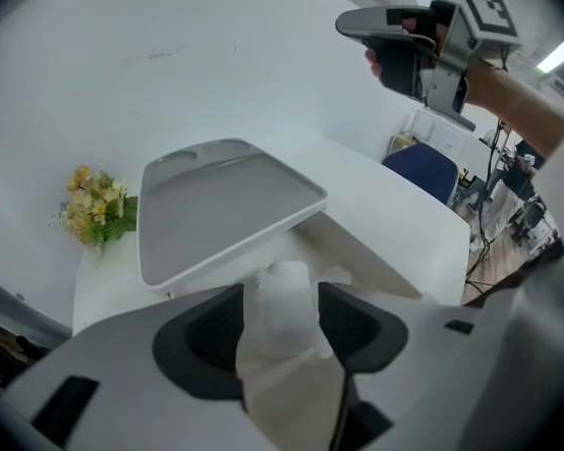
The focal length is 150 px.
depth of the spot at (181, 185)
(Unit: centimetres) 17.0 cm
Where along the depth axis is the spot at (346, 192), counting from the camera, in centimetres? 32.7 cm
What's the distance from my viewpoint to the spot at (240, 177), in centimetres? 18.6 cm
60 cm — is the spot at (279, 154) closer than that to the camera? yep
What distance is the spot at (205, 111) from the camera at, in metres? 0.289 m
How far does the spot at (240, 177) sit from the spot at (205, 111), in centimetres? 27.2 cm
